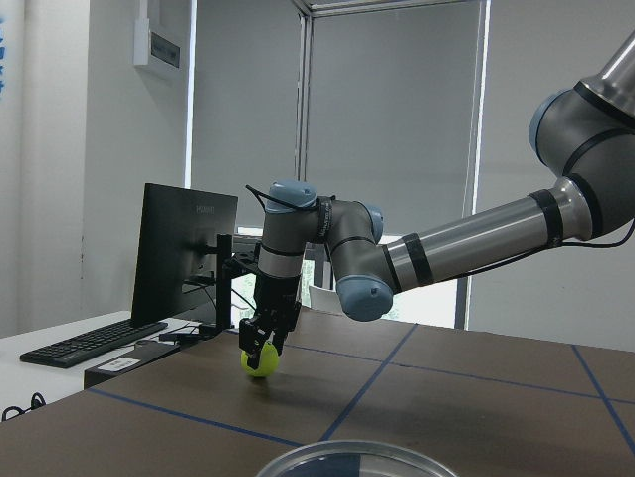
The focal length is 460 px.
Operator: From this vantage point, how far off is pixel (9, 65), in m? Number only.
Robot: 2.06
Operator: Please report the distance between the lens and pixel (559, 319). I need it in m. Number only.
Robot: 2.19
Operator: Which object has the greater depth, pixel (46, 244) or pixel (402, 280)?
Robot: pixel (46, 244)
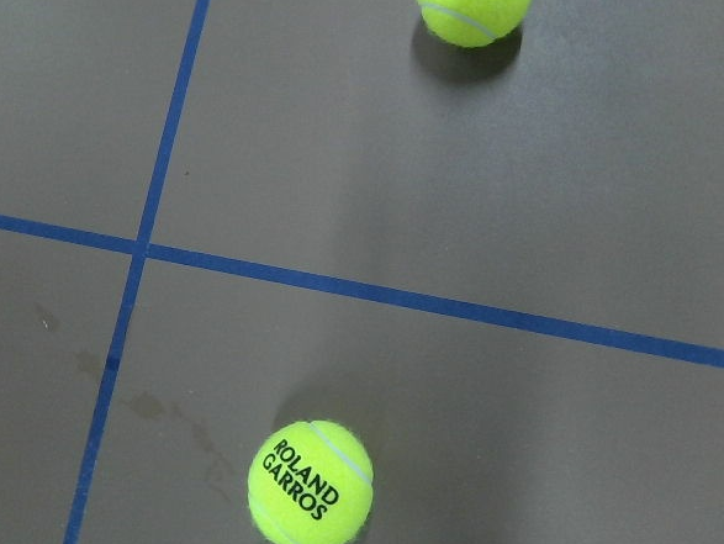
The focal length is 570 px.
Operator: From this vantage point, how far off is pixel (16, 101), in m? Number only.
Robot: 0.43
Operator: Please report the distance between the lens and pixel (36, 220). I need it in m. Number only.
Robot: 0.41
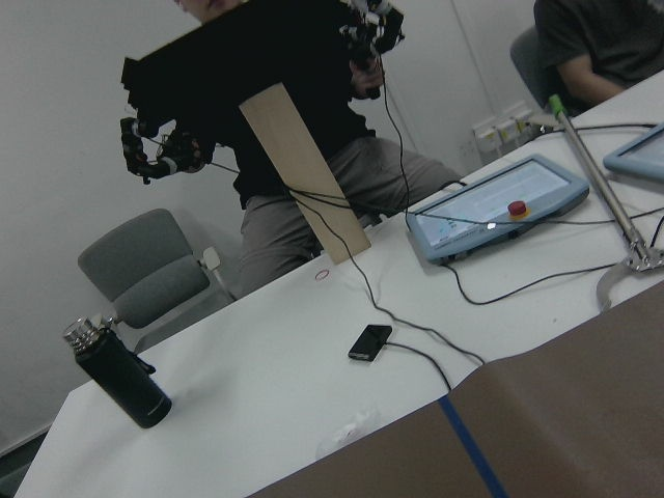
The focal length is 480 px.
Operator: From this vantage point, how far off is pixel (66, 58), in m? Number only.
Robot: 1.90
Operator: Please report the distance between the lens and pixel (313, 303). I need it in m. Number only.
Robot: 0.87
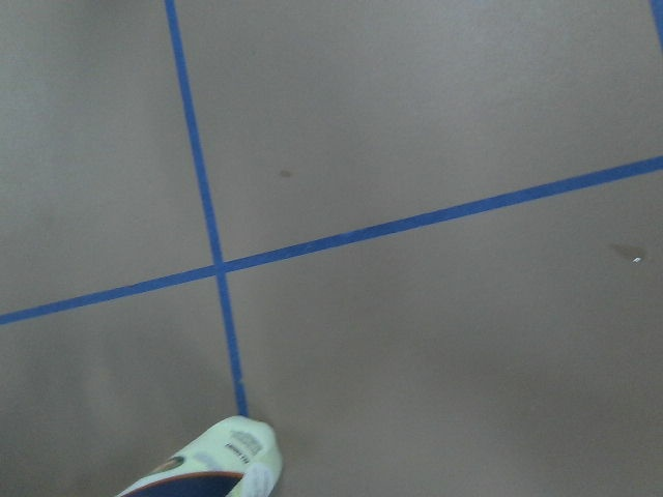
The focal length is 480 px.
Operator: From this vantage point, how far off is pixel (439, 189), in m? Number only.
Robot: 0.40
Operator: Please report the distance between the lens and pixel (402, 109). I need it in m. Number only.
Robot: 0.41
